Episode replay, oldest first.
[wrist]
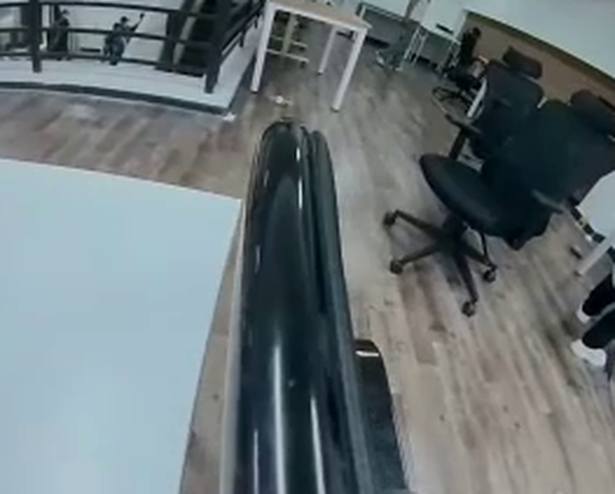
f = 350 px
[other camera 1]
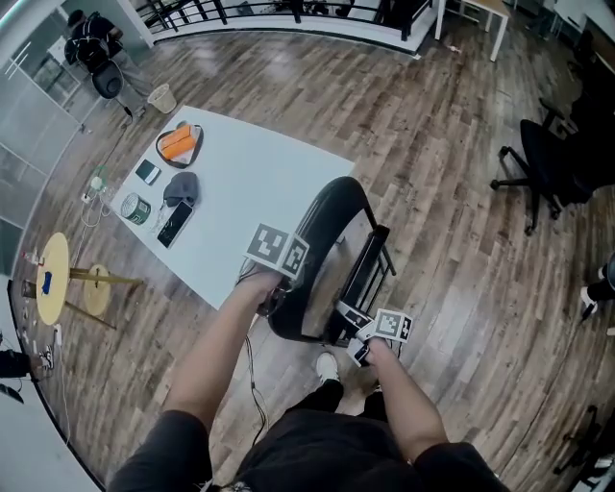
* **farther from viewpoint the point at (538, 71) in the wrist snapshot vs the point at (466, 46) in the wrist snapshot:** the point at (466, 46) in the wrist snapshot
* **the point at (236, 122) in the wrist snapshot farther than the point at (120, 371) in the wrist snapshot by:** 7.1 feet
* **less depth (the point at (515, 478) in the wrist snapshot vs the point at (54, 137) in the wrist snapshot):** the point at (515, 478) in the wrist snapshot
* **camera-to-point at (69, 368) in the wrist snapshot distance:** 0.8 feet
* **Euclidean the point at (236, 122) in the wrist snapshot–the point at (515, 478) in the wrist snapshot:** 8.2 feet
